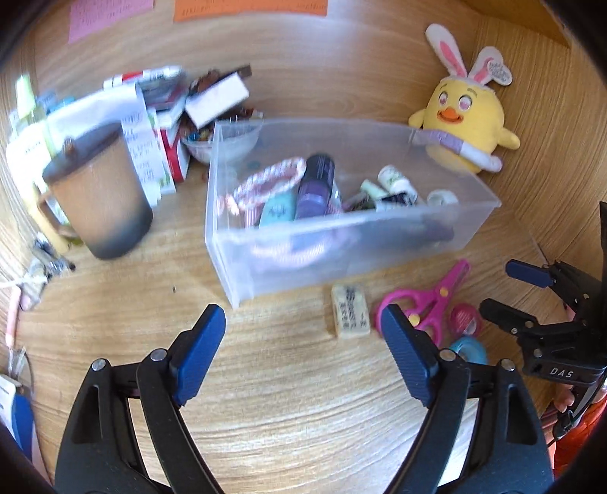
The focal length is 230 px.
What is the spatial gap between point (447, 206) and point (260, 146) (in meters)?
0.195

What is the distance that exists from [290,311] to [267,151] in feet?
0.574

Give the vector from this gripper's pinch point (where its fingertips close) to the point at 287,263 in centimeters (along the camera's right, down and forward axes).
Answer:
(-1.0, -2.4, 1.7)

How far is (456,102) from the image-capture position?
9.96 inches

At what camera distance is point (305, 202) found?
0.156 m

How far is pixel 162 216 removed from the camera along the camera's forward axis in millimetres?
222

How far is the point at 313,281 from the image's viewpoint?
18.0 centimetres

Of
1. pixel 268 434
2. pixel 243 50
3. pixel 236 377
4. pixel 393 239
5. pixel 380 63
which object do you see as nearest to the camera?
pixel 268 434

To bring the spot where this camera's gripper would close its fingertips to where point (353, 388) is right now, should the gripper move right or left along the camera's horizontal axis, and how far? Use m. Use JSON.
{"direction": "right", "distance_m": 0.034}

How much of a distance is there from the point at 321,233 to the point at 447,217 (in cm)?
10.6

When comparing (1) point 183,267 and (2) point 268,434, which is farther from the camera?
(1) point 183,267

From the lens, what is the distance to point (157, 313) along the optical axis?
15.4cm

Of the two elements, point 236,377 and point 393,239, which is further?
point 393,239

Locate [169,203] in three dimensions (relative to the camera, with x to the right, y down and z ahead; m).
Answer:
(-0.156, -0.049, 0.235)

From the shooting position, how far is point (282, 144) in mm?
241

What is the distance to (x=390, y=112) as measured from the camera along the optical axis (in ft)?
1.166

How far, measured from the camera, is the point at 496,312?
128 millimetres

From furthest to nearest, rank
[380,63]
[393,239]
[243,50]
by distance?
1. [380,63]
2. [243,50]
3. [393,239]

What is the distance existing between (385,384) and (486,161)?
324 millimetres

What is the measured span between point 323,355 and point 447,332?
10.8 cm

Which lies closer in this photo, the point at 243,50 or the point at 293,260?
the point at 293,260

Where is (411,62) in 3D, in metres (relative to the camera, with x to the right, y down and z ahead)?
(0.187, -0.319, 0.278)

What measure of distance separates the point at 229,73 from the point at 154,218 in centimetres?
19.0

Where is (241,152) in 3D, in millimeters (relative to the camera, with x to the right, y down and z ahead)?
(-68, -104, 238)

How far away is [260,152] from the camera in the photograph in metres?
0.243

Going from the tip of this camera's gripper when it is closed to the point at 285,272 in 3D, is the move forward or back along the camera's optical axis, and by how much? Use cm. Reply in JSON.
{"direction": "forward", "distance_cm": 2.6}

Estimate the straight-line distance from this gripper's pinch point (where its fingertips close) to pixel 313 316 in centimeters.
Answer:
4.1
